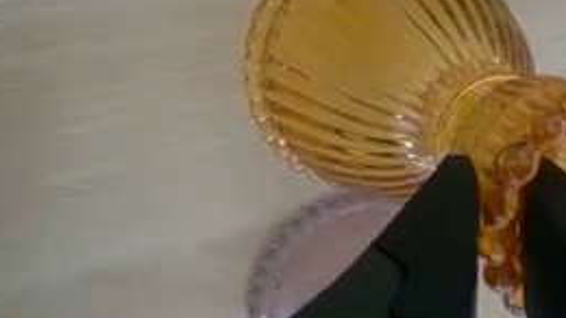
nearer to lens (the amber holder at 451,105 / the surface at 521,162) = surface at 521,162
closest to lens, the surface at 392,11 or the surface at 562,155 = surface at 562,155
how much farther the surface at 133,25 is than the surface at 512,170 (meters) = 0.106
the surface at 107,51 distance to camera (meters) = 0.201
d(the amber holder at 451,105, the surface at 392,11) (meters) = 0.027
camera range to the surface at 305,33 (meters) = 0.155
